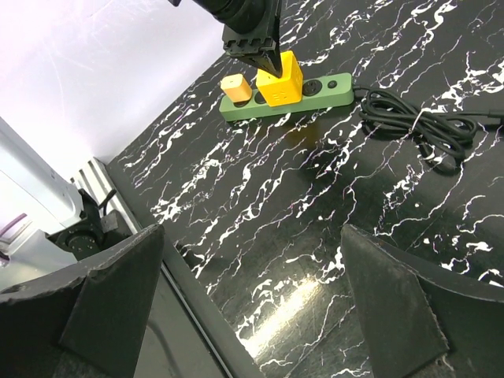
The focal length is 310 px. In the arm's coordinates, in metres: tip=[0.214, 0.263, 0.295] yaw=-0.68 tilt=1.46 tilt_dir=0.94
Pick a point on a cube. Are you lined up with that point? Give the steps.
Cube: pixel (282, 90)
Going straight down, the gripper lands at: (347, 325)
Gap right in the image ≈ -0.034 m
Gap up in the image ≈ 0.348 m
Image right, in the arm's axes = (cos(yaw), sin(yaw)) = (cos(-0.68), sin(-0.68)) = (0.778, -0.629)
Image up, in the arm's axes = (-sin(yaw), cos(yaw)) = (0.629, 0.778)
Move = gap right · image right + gap up · image up = -0.034 · (0.778, -0.629) + 0.348 · (0.629, 0.778) = (0.192, 0.292) m
Target = tip + move = (0.214, 0.263) + (0.192, 0.292) = (0.406, 0.555) m
Distance to move = √(0.192² + 0.292²) = 0.349 m
Lined up (within 0.02 m)? 0.349 ≥ 0.02, so no
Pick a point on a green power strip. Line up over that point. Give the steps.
Green power strip: pixel (339, 94)
Going straight down, the gripper lands at: (347, 325)
Gap right in the image ≈ 0.050 m (measured in the arm's xy plane; from this camera angle, the point appears left of the landing spot)
Gap up in the image ≈ 0.339 m
Image right, in the arm's axes = (cos(yaw), sin(yaw)) = (cos(-0.68), sin(-0.68)) = (0.778, -0.629)
Image up, in the arm's axes = (-sin(yaw), cos(yaw)) = (0.629, 0.778)
Move = gap right · image right + gap up · image up = 0.050 · (0.778, -0.629) + 0.339 · (0.629, 0.778) = (0.252, 0.232) m
Target = tip + move = (0.214, 0.263) + (0.252, 0.232) = (0.466, 0.495) m
Distance to move = √(0.252² + 0.232²) = 0.343 m
Lined up before moving (within 0.02 m)? 0.343 ≥ 0.02, so no
